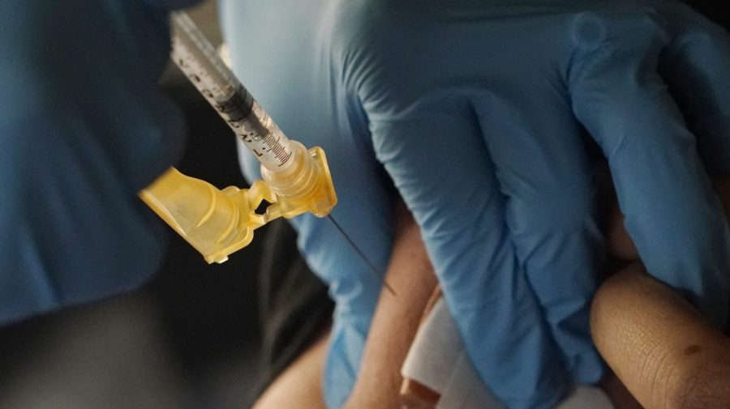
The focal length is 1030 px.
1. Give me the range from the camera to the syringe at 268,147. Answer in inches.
9.6
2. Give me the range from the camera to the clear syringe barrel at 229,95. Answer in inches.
9.3
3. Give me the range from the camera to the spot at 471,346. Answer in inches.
12.9
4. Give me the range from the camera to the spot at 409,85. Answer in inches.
11.9
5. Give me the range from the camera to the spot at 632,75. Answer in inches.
11.4
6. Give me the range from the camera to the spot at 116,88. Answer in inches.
8.1
